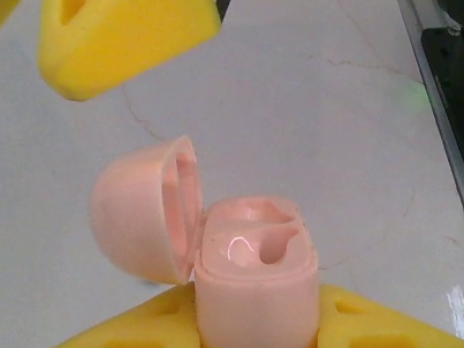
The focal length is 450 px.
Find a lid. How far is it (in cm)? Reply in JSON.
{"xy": [146, 196], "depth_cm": 7.0}
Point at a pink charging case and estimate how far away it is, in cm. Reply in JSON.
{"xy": [249, 250], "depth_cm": 7.3}
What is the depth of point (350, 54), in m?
0.49
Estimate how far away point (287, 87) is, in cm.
46.6
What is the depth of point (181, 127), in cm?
44.0
